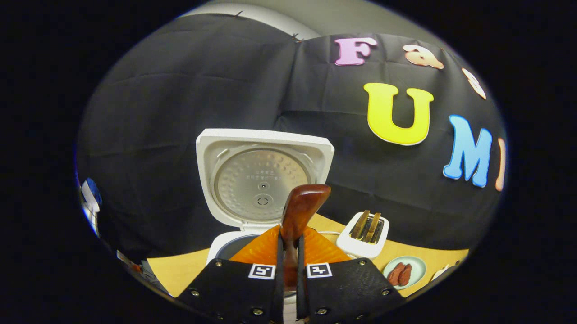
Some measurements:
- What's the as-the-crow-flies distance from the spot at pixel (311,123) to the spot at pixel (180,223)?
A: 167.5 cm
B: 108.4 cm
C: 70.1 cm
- B
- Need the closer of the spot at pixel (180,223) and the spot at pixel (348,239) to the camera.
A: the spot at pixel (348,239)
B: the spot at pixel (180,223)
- A
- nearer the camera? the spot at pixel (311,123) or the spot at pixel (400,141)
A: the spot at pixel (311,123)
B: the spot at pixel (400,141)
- B
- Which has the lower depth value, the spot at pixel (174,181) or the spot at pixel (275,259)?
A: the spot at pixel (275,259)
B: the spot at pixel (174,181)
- A
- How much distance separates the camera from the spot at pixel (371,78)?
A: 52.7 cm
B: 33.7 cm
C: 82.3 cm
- A
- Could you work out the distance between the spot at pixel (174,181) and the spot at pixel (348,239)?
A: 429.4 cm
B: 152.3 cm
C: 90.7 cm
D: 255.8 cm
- C
